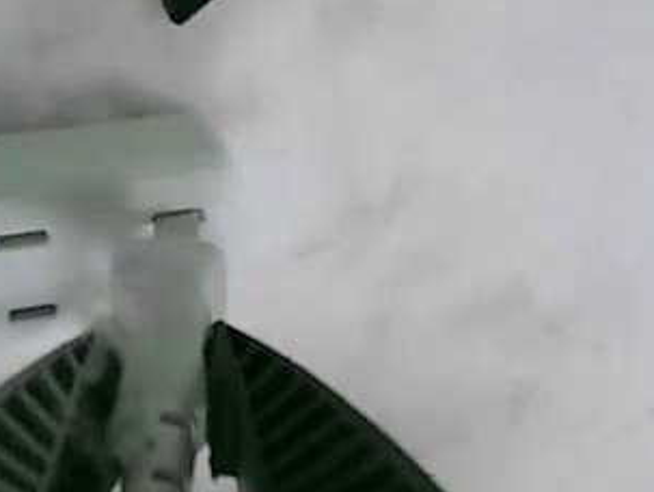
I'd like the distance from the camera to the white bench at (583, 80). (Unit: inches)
5.5 inches

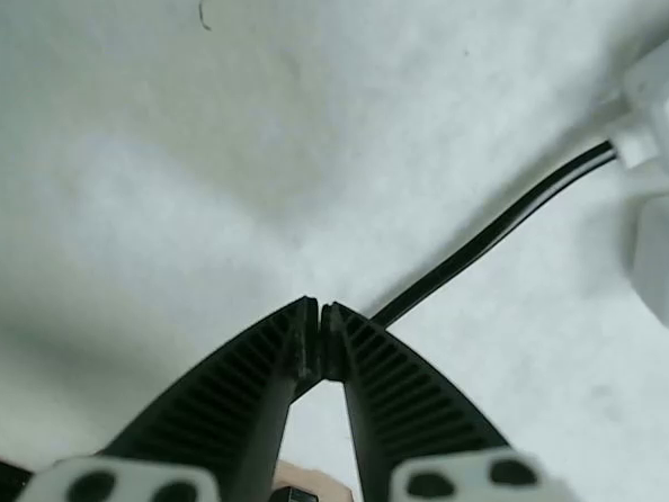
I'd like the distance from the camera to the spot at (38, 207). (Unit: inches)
5.7 inches

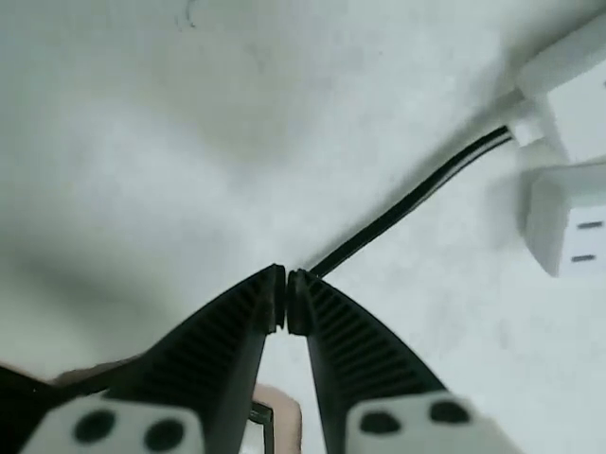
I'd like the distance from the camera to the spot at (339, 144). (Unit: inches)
5.6 inches

